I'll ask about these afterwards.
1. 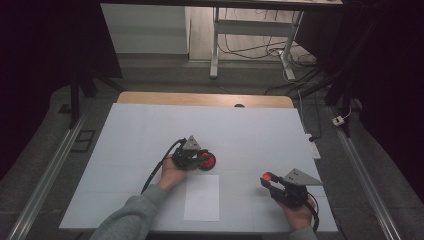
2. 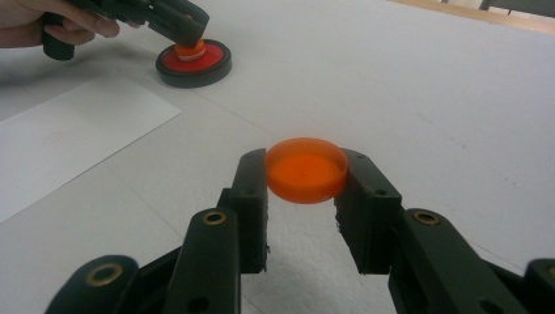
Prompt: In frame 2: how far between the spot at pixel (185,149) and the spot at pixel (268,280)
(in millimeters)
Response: 108

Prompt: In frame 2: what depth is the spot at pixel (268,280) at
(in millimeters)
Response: 138

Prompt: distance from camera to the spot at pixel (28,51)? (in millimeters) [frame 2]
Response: 304

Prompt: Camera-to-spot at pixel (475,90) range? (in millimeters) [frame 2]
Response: 238

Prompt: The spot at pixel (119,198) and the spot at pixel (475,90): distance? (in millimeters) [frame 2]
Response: 284

